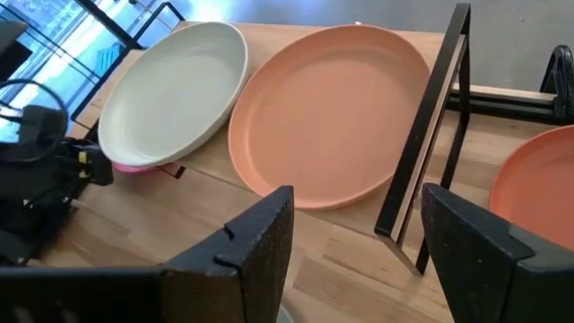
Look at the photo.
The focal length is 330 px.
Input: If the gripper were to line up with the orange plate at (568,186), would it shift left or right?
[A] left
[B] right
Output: [B] right
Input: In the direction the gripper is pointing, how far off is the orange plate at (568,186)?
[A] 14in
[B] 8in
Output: [B] 8in
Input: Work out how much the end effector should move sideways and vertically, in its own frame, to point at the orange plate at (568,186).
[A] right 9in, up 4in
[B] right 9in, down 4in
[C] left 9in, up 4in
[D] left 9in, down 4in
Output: [B] right 9in, down 4in
